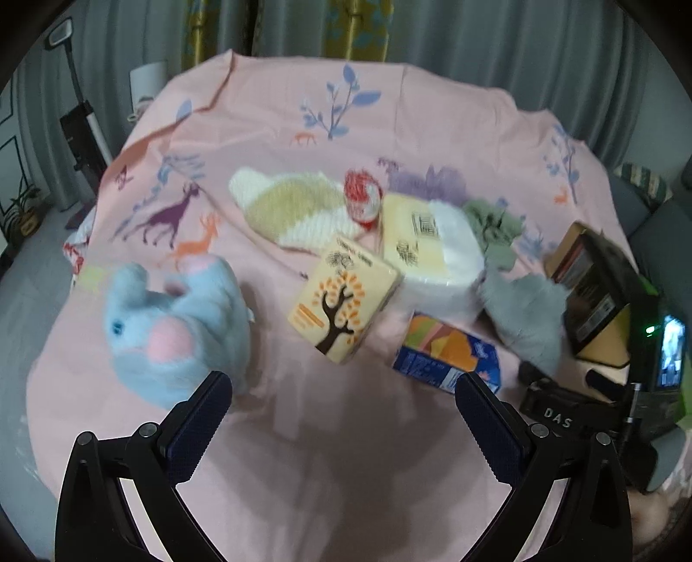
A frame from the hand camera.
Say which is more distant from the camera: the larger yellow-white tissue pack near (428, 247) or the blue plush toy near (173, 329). the larger yellow-white tissue pack
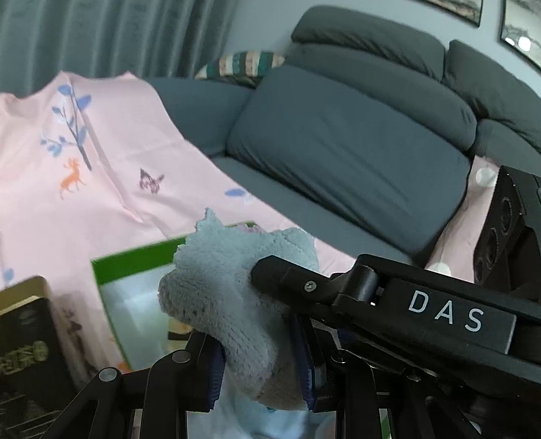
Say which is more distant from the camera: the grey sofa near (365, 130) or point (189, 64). point (189, 64)
